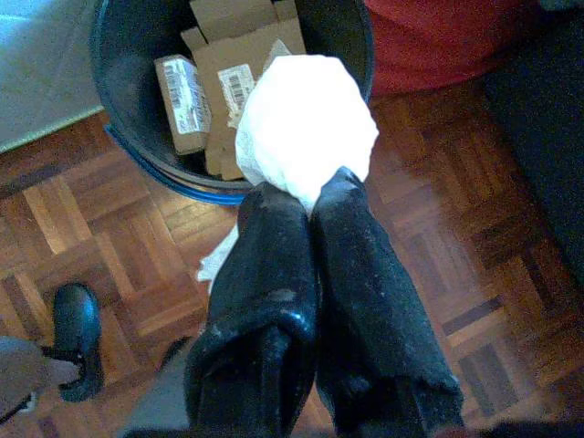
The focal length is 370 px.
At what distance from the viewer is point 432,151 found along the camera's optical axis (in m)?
0.73

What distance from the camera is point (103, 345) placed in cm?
66.0

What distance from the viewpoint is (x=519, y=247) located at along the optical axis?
2.399ft

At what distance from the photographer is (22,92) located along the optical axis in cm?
53.4

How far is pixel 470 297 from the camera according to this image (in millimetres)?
720

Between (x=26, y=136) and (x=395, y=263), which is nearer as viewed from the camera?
(x=395, y=263)

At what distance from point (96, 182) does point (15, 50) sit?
0.26 metres

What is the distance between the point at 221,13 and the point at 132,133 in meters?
0.21

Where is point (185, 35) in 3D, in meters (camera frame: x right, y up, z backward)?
(-0.147, 0.250, -0.509)

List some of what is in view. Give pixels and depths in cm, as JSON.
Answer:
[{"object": "black bin", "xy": [138, 155], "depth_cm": 42.5}, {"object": "crumpled white paper wad", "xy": [306, 128], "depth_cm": 8.1}]

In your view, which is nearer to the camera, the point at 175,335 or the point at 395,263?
the point at 395,263

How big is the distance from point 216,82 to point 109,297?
0.43m

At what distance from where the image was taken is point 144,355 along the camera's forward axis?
66.2cm

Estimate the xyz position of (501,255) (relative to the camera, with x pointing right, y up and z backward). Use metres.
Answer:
(0.414, -0.079, -0.728)

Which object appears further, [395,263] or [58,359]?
[58,359]

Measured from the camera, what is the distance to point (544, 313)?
28.62 inches

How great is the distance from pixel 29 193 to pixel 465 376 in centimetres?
88.3

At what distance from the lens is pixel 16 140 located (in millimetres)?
646
